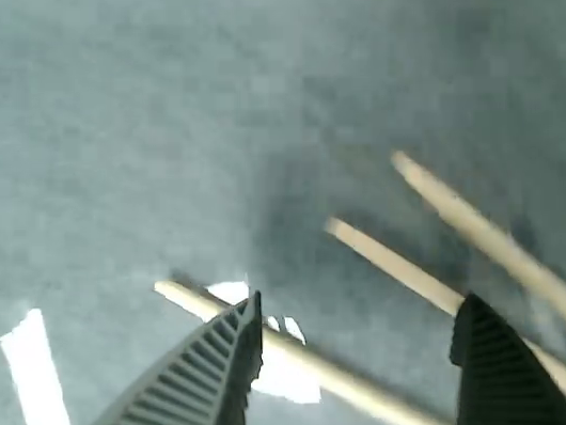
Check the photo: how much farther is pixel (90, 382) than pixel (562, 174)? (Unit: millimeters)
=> 33
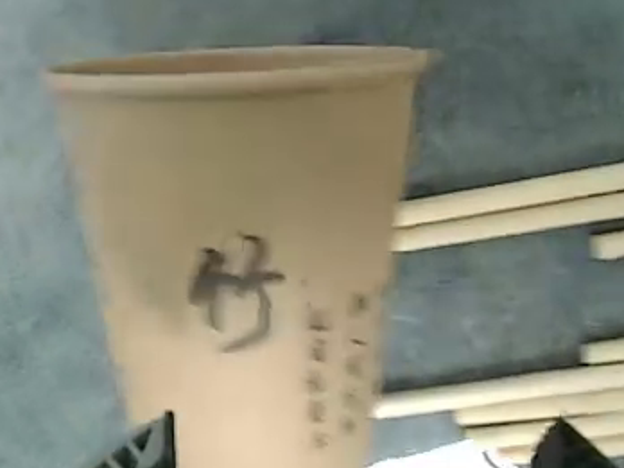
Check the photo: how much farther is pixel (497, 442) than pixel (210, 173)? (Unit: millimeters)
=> 70
